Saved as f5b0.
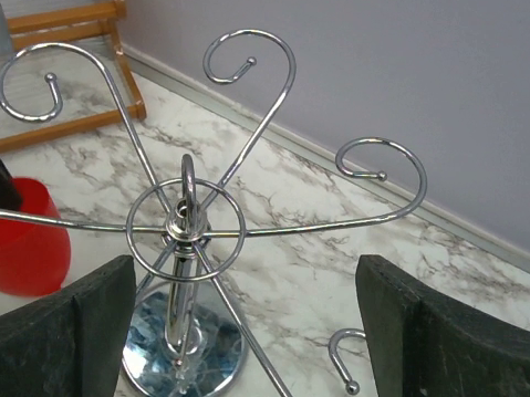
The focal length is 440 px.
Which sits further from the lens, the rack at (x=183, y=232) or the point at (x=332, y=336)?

The point at (x=332, y=336)

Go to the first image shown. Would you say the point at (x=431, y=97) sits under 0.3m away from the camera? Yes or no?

No

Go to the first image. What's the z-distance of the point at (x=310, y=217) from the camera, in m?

0.595m

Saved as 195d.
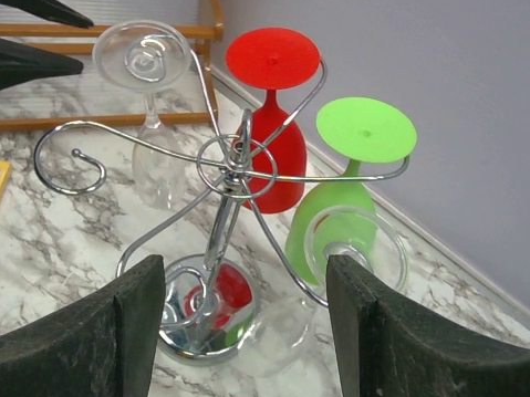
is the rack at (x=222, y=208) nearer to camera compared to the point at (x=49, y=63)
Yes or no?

No

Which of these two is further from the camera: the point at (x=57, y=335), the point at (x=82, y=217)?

The point at (x=82, y=217)

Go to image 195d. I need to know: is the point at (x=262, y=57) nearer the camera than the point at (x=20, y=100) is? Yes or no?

Yes

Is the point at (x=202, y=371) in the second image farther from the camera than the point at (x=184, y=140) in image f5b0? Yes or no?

No

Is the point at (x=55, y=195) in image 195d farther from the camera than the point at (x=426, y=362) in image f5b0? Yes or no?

Yes

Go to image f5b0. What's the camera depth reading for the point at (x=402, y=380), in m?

0.103m

